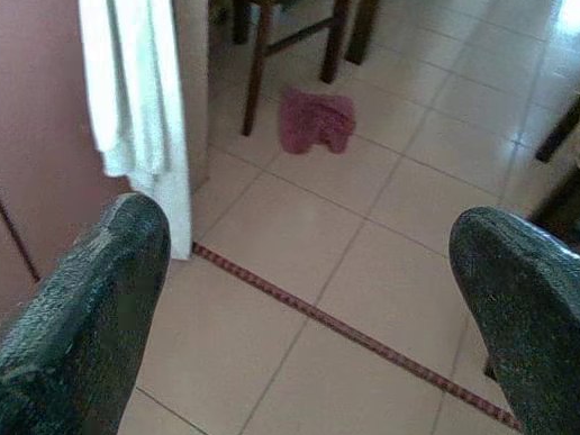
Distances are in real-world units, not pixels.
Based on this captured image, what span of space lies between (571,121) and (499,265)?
4.608 feet

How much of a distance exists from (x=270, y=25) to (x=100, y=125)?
55.0 centimetres

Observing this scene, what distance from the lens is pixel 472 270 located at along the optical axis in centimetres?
9.4

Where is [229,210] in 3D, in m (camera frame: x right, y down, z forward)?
(-0.148, -0.017, 1.095)

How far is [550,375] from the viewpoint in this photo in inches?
2.81

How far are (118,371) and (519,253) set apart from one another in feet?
0.23

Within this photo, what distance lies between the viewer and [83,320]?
0.200 feet

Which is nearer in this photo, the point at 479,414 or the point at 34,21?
the point at 34,21

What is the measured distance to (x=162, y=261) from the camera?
9.5 cm

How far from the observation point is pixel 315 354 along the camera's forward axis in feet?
2.95

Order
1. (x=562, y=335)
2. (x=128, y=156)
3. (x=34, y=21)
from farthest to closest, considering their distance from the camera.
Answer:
(x=128, y=156)
(x=34, y=21)
(x=562, y=335)

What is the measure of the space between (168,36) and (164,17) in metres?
0.03

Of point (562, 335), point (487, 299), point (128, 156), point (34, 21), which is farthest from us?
point (128, 156)

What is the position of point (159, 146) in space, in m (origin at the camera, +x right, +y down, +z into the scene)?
(-0.212, -0.114, 0.717)

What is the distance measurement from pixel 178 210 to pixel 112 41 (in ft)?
1.21

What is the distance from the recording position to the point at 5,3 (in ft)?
1.68

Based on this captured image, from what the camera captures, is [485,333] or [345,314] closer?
[485,333]

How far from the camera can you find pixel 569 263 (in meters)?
0.07

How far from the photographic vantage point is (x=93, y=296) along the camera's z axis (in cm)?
6.4

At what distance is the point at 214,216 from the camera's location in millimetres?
1082

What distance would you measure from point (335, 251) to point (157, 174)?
457mm

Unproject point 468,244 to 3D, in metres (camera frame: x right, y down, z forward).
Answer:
(0.037, 0.006, 0.095)

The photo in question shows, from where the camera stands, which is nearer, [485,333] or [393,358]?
[485,333]
